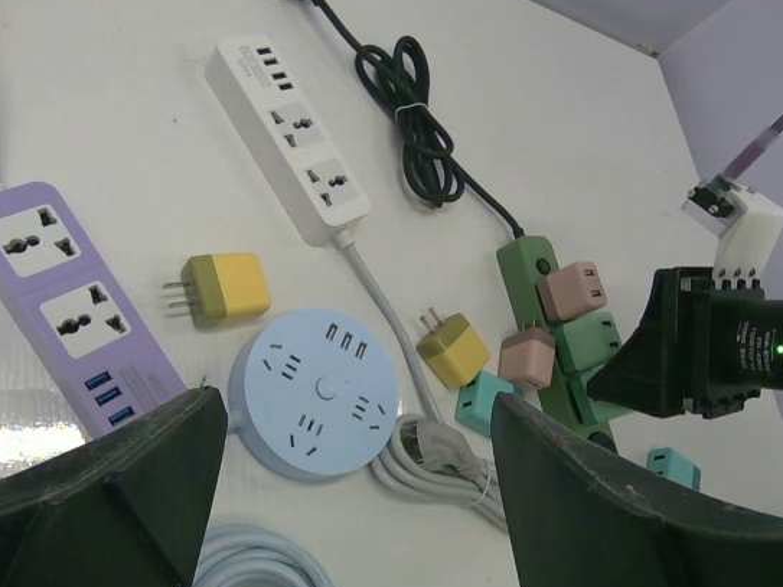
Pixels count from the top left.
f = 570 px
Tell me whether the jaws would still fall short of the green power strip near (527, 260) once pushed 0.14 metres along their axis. Yes.
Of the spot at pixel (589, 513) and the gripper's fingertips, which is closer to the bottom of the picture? The spot at pixel (589, 513).
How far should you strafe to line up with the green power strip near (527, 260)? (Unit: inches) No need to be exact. Right: 5 inches.
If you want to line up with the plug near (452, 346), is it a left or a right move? Right.
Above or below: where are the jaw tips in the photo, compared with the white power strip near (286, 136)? Below.
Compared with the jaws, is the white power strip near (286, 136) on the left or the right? Left.
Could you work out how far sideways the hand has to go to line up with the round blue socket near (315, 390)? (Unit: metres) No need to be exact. Left: 0.03 metres.
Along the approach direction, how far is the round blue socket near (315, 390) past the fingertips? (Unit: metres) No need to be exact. About 0.11 metres.
